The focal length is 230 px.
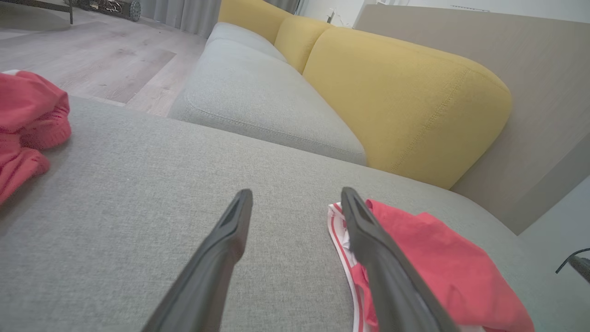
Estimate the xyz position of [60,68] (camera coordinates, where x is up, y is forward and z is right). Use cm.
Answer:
(52.3, 102.6, -114.4)

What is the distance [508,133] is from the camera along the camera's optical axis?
67.6 centimetres

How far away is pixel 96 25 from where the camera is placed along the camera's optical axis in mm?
1778

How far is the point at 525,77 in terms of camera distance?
0.655m

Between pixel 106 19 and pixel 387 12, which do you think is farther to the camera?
pixel 106 19

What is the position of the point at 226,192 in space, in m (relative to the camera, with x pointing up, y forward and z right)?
(-0.018, 0.245, -0.075)

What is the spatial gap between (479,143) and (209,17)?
11.461ft

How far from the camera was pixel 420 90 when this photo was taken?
2.049 feet

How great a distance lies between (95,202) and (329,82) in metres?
1.115

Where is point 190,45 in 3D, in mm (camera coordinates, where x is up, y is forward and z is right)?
(1421, 2401, -1143)

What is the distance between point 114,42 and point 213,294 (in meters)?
2.267

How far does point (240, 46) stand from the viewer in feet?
3.959

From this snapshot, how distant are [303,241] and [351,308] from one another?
0.238 feet

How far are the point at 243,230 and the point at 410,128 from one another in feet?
2.189

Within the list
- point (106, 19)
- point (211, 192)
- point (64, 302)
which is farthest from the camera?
point (106, 19)

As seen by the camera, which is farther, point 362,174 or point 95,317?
point 362,174

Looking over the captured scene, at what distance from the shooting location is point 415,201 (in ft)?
1.363

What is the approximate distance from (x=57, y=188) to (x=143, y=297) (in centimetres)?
12.4

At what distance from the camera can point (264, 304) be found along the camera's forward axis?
6.62 inches

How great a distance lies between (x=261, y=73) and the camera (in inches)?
33.21

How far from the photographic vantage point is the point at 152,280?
5.97 inches

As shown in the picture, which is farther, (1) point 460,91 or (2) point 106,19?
(2) point 106,19

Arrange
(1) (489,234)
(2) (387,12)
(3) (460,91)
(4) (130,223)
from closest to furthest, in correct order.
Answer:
1. (4) (130,223)
2. (1) (489,234)
3. (3) (460,91)
4. (2) (387,12)
